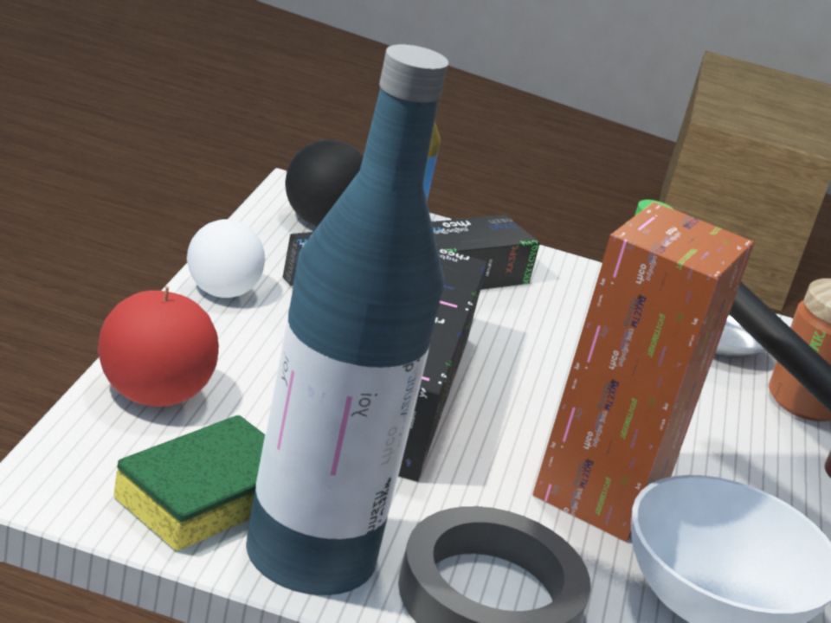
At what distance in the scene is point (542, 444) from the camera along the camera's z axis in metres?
0.965

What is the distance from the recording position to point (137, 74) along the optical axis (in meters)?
3.625

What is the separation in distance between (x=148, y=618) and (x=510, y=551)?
1.197 meters

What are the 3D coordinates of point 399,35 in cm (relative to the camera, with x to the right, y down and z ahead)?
(-4.7, -81.6, 420.8)

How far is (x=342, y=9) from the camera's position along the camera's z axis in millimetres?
4248

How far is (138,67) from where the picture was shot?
12.037ft

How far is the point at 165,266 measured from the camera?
2.787 m

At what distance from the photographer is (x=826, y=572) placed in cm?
83.8

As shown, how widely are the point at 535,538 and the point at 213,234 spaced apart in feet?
1.121

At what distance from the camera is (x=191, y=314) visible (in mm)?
889

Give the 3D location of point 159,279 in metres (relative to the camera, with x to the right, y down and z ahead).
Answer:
(-0.492, -0.062, 2.740)

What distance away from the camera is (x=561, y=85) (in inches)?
160.35

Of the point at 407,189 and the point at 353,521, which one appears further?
the point at 353,521

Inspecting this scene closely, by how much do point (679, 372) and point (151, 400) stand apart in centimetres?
32.4

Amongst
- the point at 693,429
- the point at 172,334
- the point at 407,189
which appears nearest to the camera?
the point at 407,189

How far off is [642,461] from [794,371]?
13.4 centimetres

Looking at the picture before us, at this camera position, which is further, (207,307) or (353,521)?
(207,307)
